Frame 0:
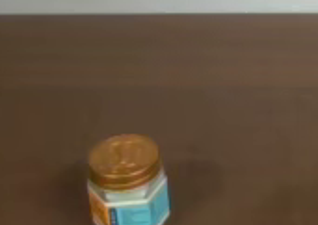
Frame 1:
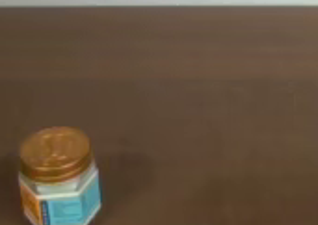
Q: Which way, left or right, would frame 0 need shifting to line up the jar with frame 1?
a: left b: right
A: a
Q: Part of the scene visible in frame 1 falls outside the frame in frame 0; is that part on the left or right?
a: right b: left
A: a
